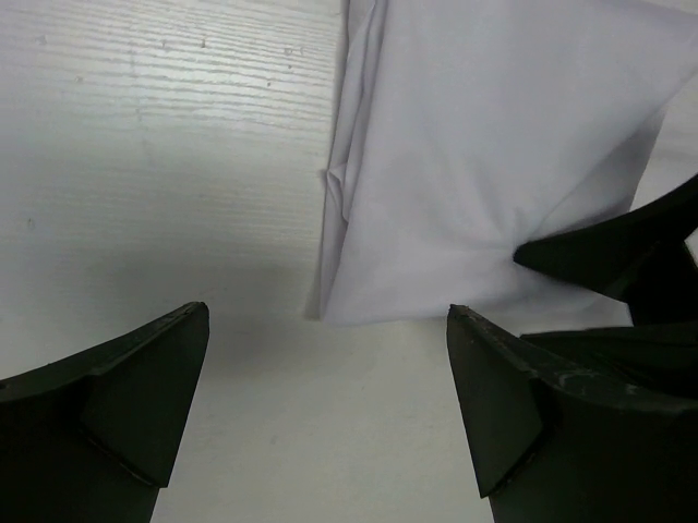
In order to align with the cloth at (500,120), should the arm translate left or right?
right
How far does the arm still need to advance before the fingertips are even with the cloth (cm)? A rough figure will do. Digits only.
16
